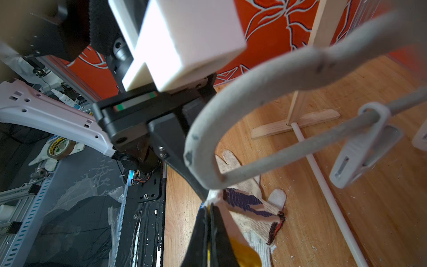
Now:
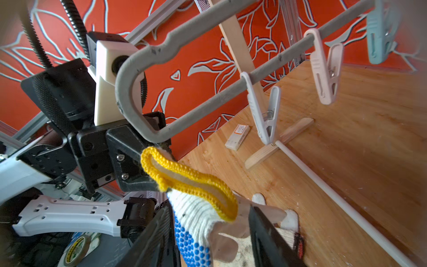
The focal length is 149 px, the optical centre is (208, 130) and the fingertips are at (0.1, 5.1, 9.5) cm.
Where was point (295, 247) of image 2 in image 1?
[277, 221]
